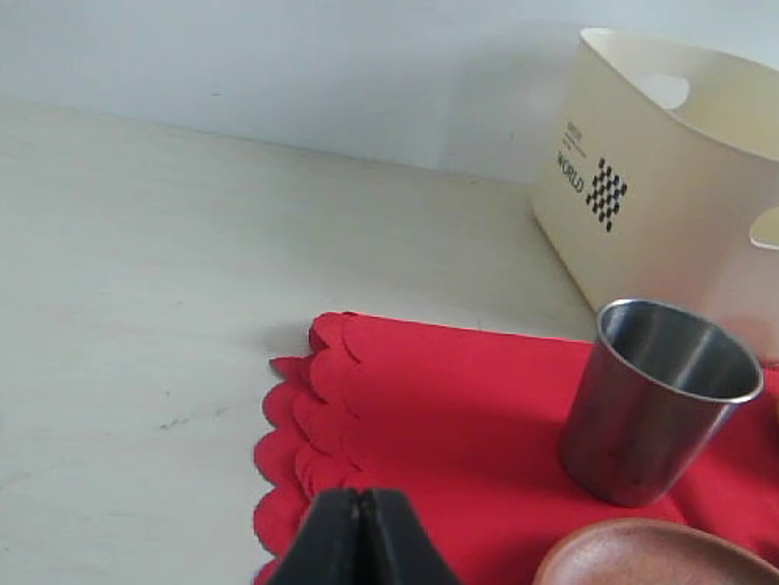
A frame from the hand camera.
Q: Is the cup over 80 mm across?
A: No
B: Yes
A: A
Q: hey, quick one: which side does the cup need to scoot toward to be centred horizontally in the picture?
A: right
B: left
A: B
